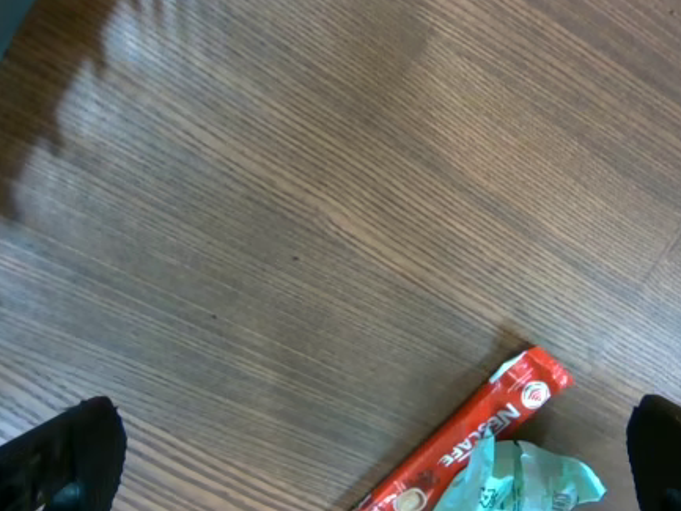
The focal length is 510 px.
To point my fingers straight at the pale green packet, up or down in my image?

Down

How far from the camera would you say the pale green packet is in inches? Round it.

Around 9 in

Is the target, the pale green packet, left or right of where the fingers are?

Right

